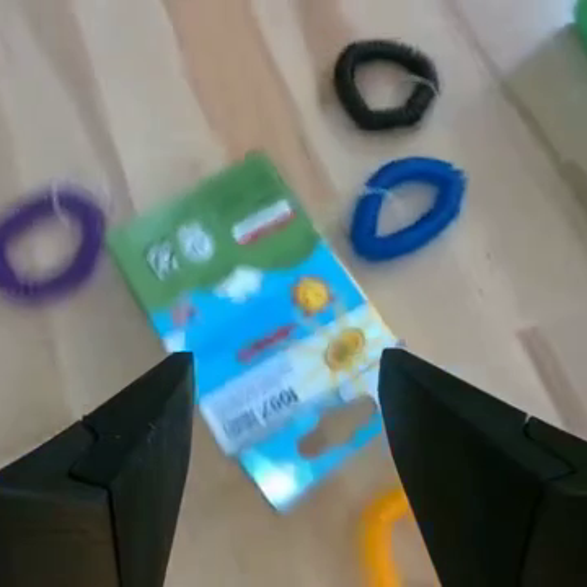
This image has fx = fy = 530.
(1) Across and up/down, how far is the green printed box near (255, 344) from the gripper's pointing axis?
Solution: The gripper should go 0.008 meters to the left and 0.028 meters down.
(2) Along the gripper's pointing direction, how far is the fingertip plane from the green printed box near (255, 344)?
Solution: 0.074 meters ahead.
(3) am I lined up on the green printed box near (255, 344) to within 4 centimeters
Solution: yes
